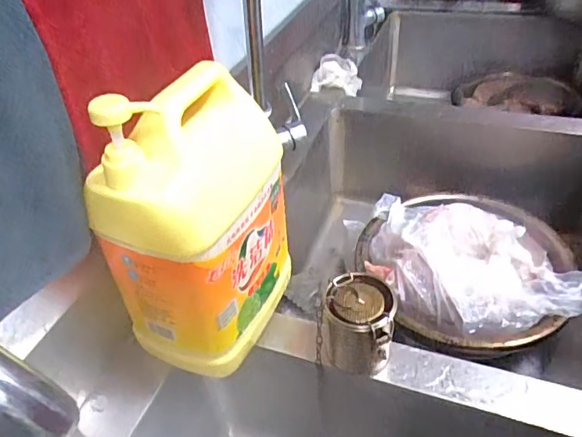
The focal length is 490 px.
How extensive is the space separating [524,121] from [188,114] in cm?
69.6

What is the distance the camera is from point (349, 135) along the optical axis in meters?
1.036

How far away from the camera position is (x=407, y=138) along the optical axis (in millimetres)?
1028

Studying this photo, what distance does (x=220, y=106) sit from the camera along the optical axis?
1.480ft

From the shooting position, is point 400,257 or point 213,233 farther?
point 400,257

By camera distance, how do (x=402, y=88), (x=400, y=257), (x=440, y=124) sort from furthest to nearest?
(x=402, y=88)
(x=440, y=124)
(x=400, y=257)

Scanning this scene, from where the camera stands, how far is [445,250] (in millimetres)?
769

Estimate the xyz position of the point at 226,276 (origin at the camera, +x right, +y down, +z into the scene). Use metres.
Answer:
(-0.060, 0.054, 0.455)

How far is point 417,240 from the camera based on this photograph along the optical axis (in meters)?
0.766

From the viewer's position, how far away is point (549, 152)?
1.044 metres

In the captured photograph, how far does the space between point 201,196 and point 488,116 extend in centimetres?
67.6

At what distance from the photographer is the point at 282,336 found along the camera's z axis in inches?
22.33

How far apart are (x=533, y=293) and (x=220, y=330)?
509 mm

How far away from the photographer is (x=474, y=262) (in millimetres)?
761

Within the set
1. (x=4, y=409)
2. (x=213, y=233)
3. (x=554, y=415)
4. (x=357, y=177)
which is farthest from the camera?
(x=357, y=177)

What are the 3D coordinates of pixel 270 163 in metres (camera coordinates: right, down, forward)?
(-0.021, -0.056, 0.494)

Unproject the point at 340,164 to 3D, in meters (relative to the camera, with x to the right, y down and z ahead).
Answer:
(0.113, -0.122, 1.107)

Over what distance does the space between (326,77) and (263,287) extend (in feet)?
2.052

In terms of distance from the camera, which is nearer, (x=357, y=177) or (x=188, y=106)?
(x=188, y=106)

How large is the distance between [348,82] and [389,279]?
0.472m

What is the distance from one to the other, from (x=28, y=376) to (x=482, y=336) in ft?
2.169

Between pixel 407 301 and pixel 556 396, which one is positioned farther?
pixel 407 301

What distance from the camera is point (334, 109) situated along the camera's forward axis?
3.303 feet
